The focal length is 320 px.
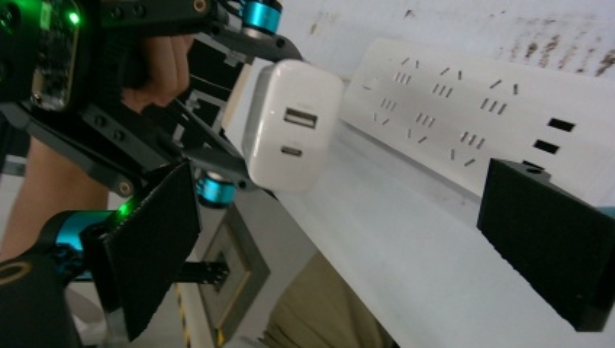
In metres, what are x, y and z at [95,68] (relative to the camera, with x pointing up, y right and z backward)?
(0.046, -0.093, -0.138)

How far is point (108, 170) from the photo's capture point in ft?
0.456

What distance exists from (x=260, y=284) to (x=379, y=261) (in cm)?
163.8

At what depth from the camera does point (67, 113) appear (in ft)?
0.466

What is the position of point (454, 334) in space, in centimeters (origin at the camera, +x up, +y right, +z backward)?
(-11.3, 10.3, -21.9)

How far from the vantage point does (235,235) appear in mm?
2117

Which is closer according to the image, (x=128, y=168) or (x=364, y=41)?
(x=128, y=168)

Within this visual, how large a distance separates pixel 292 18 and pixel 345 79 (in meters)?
0.205

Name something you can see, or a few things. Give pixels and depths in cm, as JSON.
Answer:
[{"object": "strip", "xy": [464, 93], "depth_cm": 22.5}]

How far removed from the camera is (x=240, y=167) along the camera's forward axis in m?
0.149

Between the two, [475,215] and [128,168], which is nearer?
[128,168]

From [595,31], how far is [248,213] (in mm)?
1968

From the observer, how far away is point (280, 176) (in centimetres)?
13.1

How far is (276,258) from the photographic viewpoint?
5.646 feet

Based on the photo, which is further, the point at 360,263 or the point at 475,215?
the point at 360,263

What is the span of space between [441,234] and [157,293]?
22.0 centimetres

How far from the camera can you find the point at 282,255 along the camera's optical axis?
169.1 centimetres

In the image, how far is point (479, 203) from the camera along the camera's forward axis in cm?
22.7
